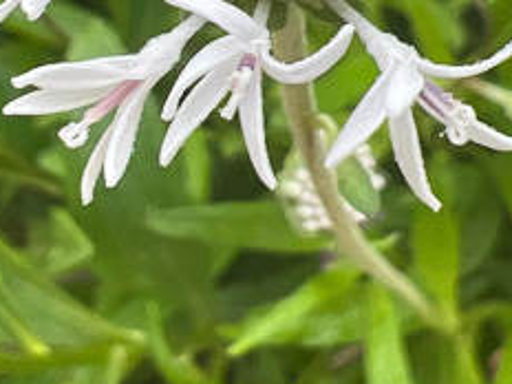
If I'm looking through this camera, how far away is the flower stem @ (327, 182)? Reply in plain English.
The camera's distance to the flower stem @ (327, 182) comes out to 95 mm.
